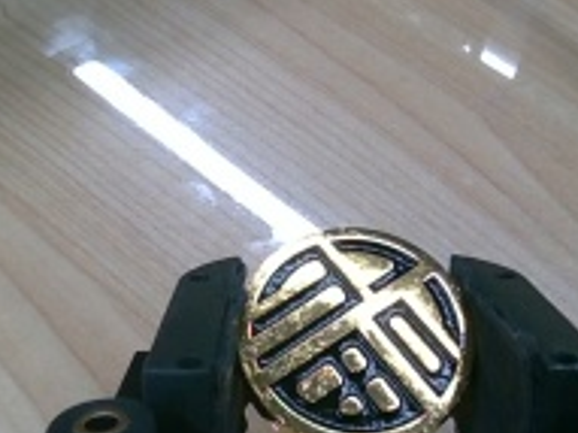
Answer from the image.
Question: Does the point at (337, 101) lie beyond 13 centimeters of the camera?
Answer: Yes.

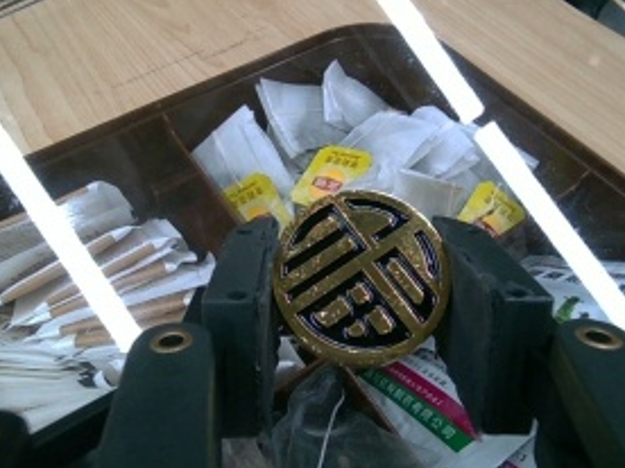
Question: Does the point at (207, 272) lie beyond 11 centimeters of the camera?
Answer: Yes.

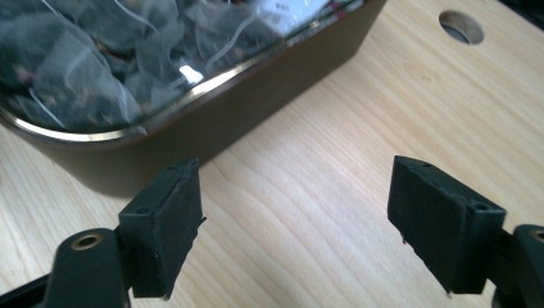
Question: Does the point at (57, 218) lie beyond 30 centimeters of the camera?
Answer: No.

